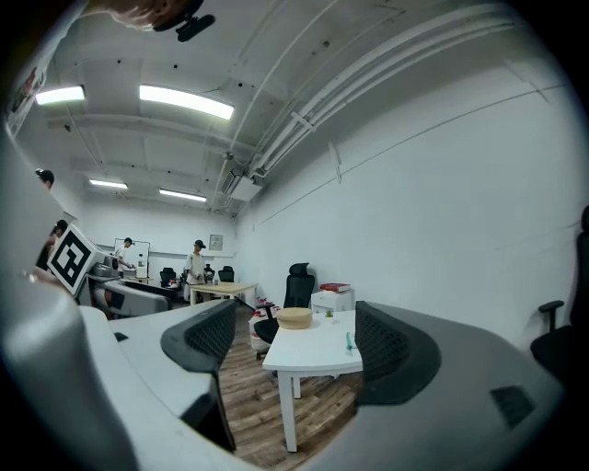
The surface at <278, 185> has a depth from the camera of 294 cm.
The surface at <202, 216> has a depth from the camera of 469 cm.
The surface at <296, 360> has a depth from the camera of 43 cm.
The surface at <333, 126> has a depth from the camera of 180 cm.
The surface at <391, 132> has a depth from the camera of 109 cm.
